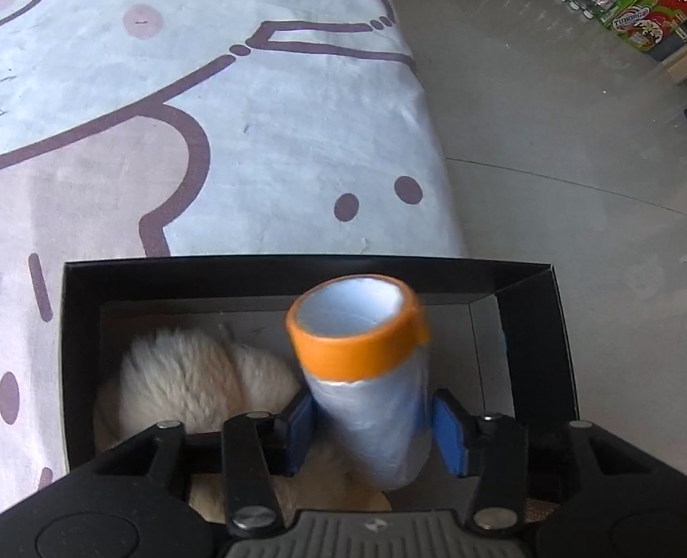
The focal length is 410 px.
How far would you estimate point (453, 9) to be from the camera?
652mm

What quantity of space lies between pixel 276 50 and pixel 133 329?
210mm

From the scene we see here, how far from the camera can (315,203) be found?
22.0 cm

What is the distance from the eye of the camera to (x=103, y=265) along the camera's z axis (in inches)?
4.43

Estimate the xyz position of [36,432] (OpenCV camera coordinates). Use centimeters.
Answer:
(-14.4, 6.7, 14.1)

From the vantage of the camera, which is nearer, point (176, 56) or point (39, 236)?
point (39, 236)

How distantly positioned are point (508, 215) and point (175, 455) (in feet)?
1.692

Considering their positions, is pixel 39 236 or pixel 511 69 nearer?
pixel 39 236

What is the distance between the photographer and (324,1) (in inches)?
11.07

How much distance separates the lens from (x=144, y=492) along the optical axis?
0.207ft

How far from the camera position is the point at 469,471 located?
3.82 inches

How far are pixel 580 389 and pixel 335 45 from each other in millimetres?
501

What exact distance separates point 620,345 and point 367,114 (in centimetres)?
53.4

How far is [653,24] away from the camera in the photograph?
0.907 meters

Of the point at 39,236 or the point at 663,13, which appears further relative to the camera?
the point at 663,13

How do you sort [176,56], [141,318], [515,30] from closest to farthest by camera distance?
[141,318], [176,56], [515,30]

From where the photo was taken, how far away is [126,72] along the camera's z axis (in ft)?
0.684

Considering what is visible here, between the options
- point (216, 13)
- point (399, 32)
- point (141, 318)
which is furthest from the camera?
point (399, 32)

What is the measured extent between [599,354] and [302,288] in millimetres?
520

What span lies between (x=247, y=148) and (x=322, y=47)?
10.8cm

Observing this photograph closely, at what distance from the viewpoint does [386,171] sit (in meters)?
0.244

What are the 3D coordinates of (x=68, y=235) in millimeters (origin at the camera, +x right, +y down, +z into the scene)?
(-139, -24, 172)

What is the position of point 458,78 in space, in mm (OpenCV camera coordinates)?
(175, -320, 573)
